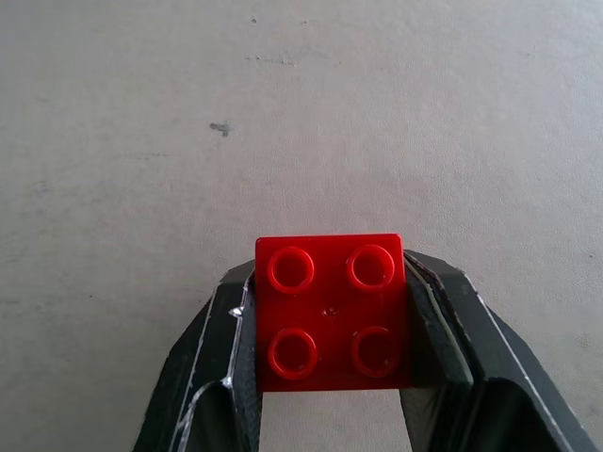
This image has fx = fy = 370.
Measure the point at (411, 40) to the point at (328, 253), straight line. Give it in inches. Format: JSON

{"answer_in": 4.8}

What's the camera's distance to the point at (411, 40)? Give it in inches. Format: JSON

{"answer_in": 6.1}

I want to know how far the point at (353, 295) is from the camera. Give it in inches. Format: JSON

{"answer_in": 3.0}

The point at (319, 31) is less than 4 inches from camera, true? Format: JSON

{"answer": false}

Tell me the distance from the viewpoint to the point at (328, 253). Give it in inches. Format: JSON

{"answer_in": 3.1}

